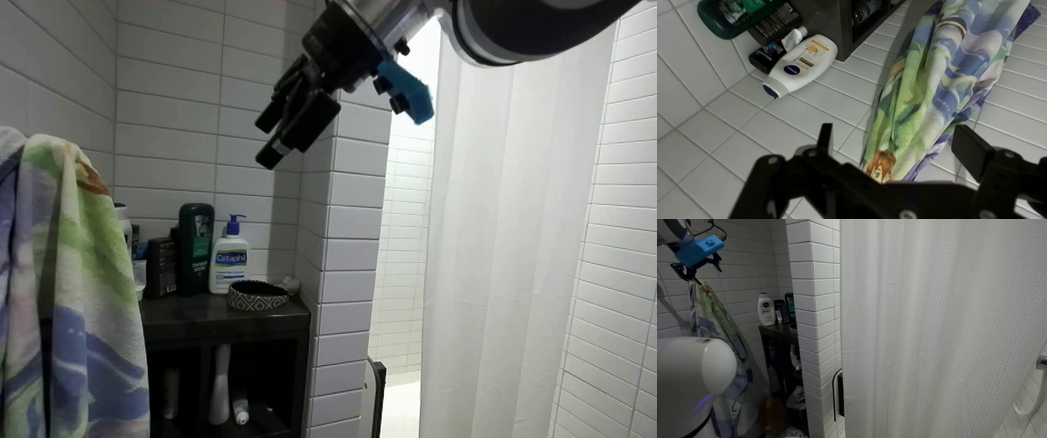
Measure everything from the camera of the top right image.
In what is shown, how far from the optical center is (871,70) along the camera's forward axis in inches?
25.36

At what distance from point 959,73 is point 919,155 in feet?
0.690

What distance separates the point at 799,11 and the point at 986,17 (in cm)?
50.9

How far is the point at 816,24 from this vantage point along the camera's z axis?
0.630 metres

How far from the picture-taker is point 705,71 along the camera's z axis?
54.5 centimetres

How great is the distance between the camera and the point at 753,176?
95mm

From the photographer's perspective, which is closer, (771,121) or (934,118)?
(934,118)

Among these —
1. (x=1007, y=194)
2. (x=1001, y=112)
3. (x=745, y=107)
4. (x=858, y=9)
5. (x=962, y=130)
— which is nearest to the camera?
(x=1007, y=194)

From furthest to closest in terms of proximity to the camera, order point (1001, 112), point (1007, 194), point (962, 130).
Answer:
point (1001, 112) → point (962, 130) → point (1007, 194)

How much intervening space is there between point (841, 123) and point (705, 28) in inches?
14.91

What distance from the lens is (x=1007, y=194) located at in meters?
0.082

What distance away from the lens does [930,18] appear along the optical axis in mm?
573

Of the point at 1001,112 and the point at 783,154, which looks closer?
the point at 783,154

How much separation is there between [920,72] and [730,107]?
46.8 cm

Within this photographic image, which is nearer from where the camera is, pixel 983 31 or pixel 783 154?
pixel 783 154

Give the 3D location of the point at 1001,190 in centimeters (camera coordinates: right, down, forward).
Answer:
(5.6, 3.0, 8.4)

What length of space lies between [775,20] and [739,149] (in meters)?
0.342

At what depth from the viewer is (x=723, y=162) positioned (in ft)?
1.554

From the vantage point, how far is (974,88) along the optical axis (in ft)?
1.574

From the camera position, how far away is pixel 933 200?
86 millimetres

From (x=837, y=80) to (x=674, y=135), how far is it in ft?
1.358

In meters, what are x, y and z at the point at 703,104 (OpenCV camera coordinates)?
(-0.380, -0.013, 0.572)

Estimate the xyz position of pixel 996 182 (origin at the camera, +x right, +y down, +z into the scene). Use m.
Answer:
(0.057, 0.029, 0.088)
